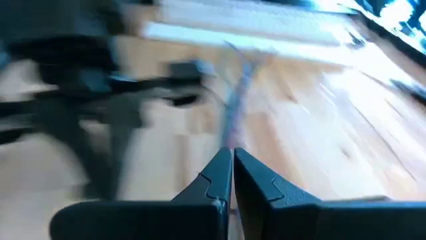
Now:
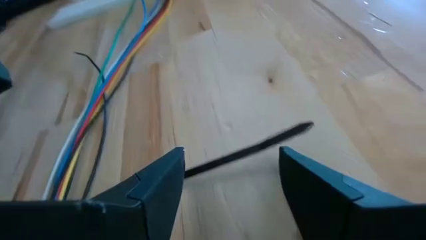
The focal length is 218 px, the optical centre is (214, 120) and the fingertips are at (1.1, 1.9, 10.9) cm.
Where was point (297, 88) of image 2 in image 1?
[361, 163]
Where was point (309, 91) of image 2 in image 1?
[367, 167]
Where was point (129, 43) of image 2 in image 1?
[234, 88]
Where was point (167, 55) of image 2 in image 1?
[269, 108]
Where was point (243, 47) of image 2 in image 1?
[323, 125]
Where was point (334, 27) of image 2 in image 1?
[373, 133]
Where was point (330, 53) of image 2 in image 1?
[375, 149]
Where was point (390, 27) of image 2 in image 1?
[400, 144]
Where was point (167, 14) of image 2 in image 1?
[261, 78]
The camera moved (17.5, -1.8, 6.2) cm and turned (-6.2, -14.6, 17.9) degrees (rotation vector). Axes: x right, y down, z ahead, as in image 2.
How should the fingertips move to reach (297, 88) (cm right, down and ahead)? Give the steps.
In image 1: (361, 163)
Lens distortion: small
Corrected for the turn = (361, 163) rotated by (6.2, 14.6, -17.9) degrees = (464, 78)
Shift in x = 464 − 297 = 167 px
Pixels from centre = 464 − 214 = 250 px
Depth = (focal length × move right − pixels from centre × move ahead) ÷ shift = (218 × 17.5 − 250 × 6.2) ÷ 167 = (3815 − 1550) ÷ 167 = 2265 ÷ 167 = 13.6 cm
Right of the camera = (x − centre x) × depth ÷ focal length = (297 − 214) × 13.6 ÷ 218 = 5.2 cm
Down from the camera = (y − centre y) × depth ÷ focal length = (88 − 120) × 13.6 ÷ 218 = -2.0 cm
Offset = (right, down, depth) − fingertips = (5.2, -2.0, 13.6) − (1.1, 1.9, 10.9) = (4.1, -3.9, 2.7) cm
If I closed now, would that point be between the fingertips? no
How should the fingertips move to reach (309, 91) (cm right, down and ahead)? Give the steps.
In image 1: (367, 167)
Lens distortion: small
Corrected for the turn = (367, 167) rotated by (6.2, 14.6, -17.9) degrees = (474, 80)
Shift in x = 474 − 309 = 165 px
Pixels from centre = 474 − 214 = 260 px
Depth = (focal length × move right − pixels from centre × move ahead) ÷ shift = (218 × 17.5 − 260 × 6.2) ÷ 165 = (3815 − 1612) ÷ 165 = 2203 ÷ 165 = 13.4 cm
Right of the camera = (x − centre x) × depth ÷ focal length = (309 − 214) × 13.4 ÷ 218 = 5.8 cm
Down from the camera = (y − centre y) × depth ÷ focal length = (91 − 120) × 13.4 ÷ 218 = -1.8 cm
Offset = (right, down, depth) − fingertips = (5.8, -1.8, 13.4) − (1.1, 1.9, 10.9) = (4.7, -3.7, 2.5) cm
If I closed now, would that point be between the fingertips? no
